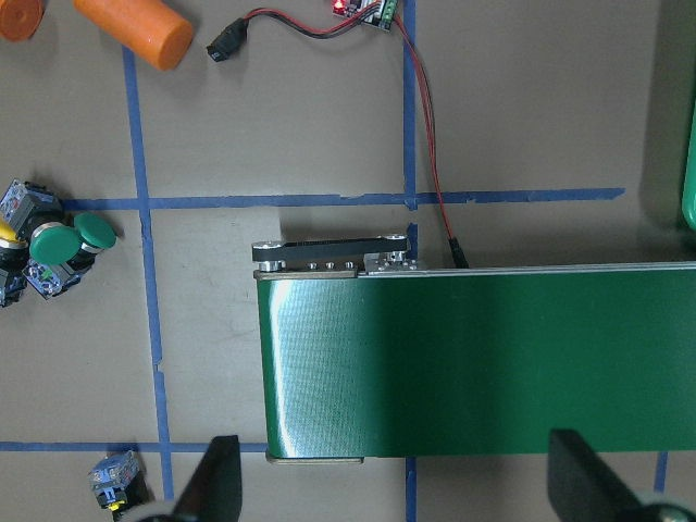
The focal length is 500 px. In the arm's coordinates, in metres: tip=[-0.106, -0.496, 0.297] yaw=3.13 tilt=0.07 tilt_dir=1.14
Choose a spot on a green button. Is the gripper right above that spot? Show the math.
Green button: pixel (95, 231)
Spot straight below the gripper: (375, 286)
Offset right in the picture ≈ -0.242 m
Offset up in the picture ≈ 0.037 m
Picture right, in the arm's axes = (cos(yaw), sin(yaw)) = (cos(3.13), sin(3.13)) = (-1.000, 0.012)
Picture up, in the arm's axes = (-sin(yaw), cos(yaw)) = (-0.012, -1.000)
Move = offset right · picture right + offset up · picture up = -0.242 · (-1.000, 0.012) + 0.037 · (-0.012, -1.000) = (0.242, -0.040) m
New position = tip + move = (-0.106, -0.496) + (0.242, -0.040) = (0.136, -0.536) m
Length of the move = √(0.242² + (-0.040)²) = 0.245 m
Lined up (within 0.02 m)? 0.245 ≥ 0.02, so no
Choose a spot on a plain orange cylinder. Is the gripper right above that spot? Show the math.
Plain orange cylinder: pixel (146, 26)
Spot straight below the gripper: (375, 286)
Offset right in the picture ≈ -0.177 m
Offset up in the picture ≈ 0.199 m
Picture right, in the arm's axes = (cos(yaw), sin(yaw)) = (cos(3.13), sin(3.13)) = (-1.000, 0.012)
Picture up, in the arm's axes = (-sin(yaw), cos(yaw)) = (-0.012, -1.000)
Move = offset right · picture right + offset up · picture up = -0.177 · (-1.000, 0.012) + 0.199 · (-0.012, -1.000) = (0.175, -0.201) m
New position = tip + move = (-0.106, -0.496) + (0.175, -0.201) = (0.069, -0.697) m
Length of the move = √(0.175² + (-0.201)²) = 0.267 m
Lined up (within 0.02 m)? 0.267 ≥ 0.02, so no
